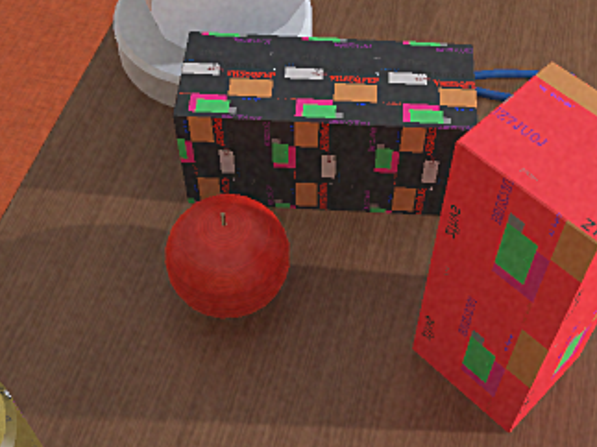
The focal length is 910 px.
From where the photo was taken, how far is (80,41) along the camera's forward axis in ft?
5.121

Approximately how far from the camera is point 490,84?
0.662 meters

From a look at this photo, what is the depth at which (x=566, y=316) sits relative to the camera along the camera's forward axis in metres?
0.404

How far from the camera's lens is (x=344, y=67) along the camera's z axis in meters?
0.549

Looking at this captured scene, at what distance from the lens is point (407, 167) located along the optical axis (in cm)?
55.6

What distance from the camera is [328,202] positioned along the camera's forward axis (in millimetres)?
593

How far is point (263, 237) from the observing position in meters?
0.517

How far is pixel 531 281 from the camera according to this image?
1.325 ft
